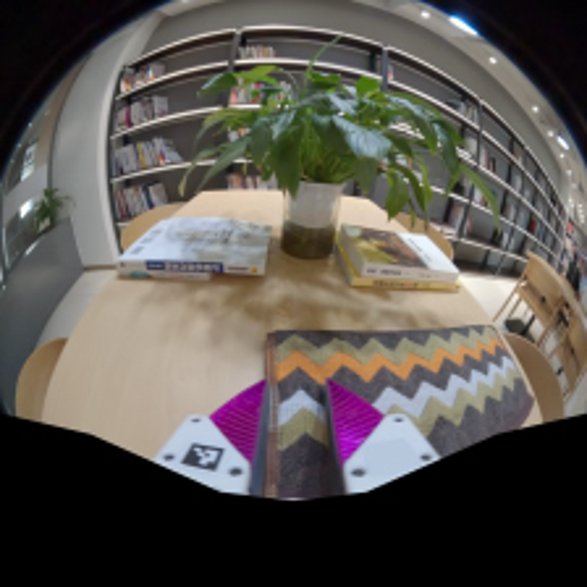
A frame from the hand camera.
The estimated depth of point [465, 328] from the camera is 255 mm.
The camera's distance to point [203, 412] comes out to 171 mm.
From the viewpoint of this photo, point [218, 187] is 1645 mm away.
